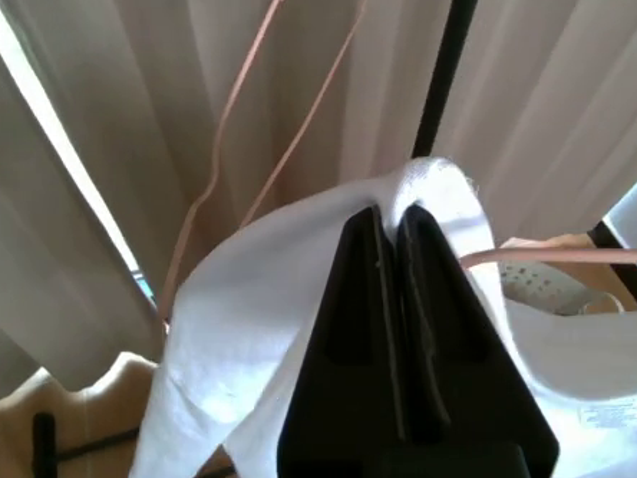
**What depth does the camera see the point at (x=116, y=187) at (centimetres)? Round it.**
86 centimetres or so.

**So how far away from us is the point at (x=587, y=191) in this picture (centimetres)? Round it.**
It's roughly 140 centimetres from the lens.

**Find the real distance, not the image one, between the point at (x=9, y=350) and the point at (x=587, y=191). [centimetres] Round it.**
164 centimetres or so.

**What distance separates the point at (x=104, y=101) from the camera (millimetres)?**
Estimated at 713 millimetres.

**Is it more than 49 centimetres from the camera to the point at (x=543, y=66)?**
Yes.

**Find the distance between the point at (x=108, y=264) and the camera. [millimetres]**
Around 1013 millimetres.

